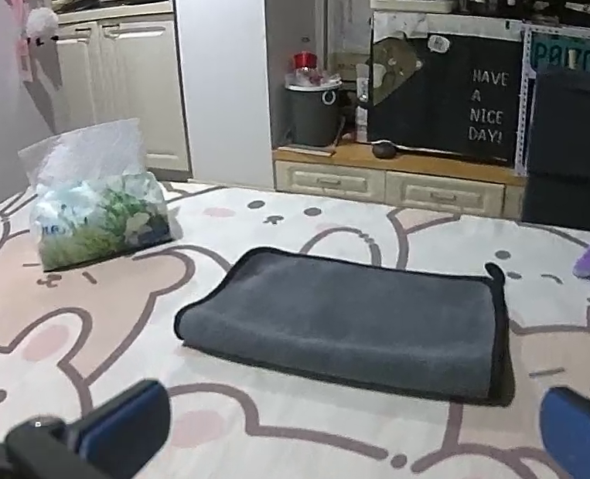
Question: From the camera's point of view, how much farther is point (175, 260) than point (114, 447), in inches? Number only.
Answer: 23.1

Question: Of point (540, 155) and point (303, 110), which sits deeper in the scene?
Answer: point (303, 110)

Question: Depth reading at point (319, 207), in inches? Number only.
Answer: 31.5

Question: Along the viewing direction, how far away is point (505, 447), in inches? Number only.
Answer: 15.9

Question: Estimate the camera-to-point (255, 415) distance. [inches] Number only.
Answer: 18.0

